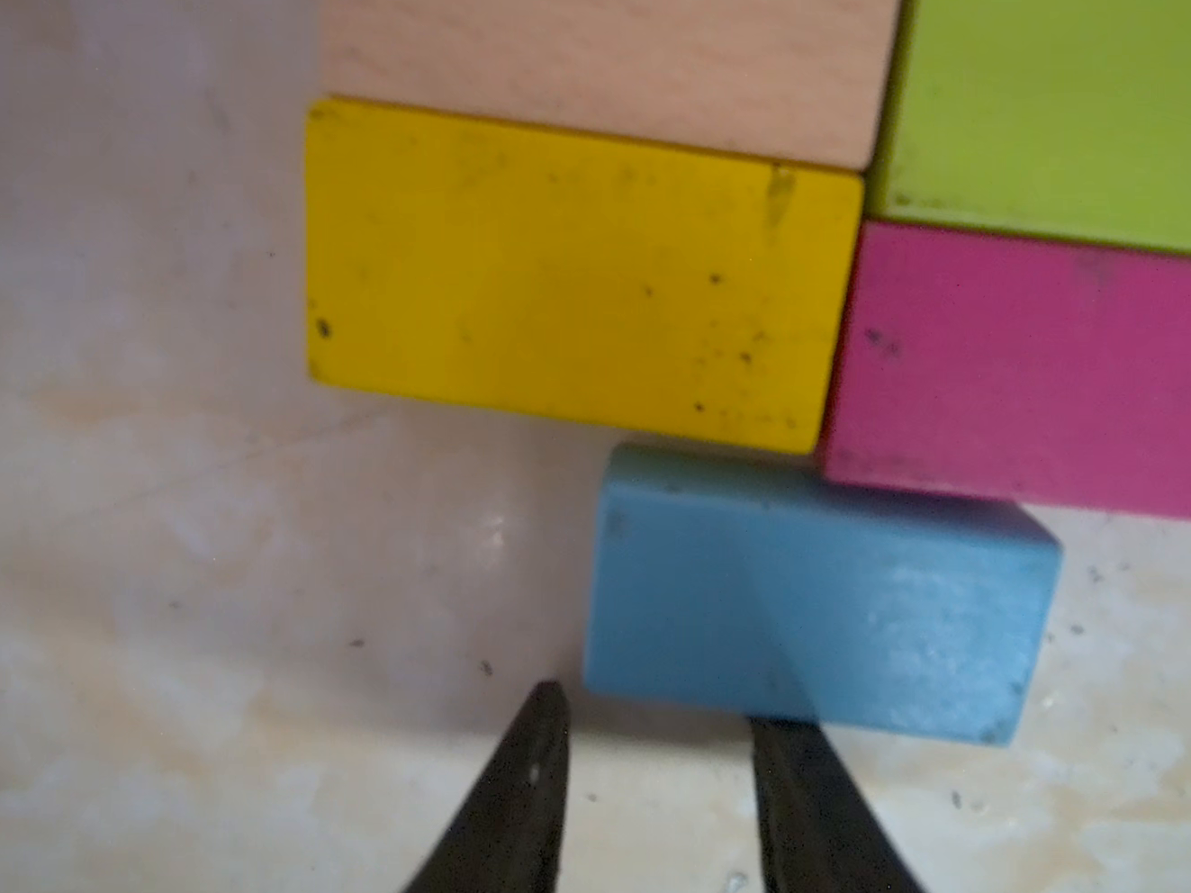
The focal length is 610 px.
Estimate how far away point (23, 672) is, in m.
0.099
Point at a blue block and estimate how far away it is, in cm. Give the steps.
Location: (793, 598)
Edge pixels: (596, 566), (1042, 632)
Size in pixels = sqrt((1042 - 596)^2 + (632 - 566)^2) = 451 px
Real size: about 5.7 cm
Distance = focal length * real size / size in pixels = 610 * 5.7 / 451 = 7.7 cm
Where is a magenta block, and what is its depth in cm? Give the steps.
Location: (1051, 373)
Edge pixels: (1100, 509), (1128, 251)
Size in pixels = sqrt((1128 - 1100)^2 + (509 - 251)^2) = 260 px
Real size: about 2.8 cm
Distance = focal length * real size / size in pixels = 610 * 2.8 / 260 = 6.6 cm
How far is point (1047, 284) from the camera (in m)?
0.067
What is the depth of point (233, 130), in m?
0.079
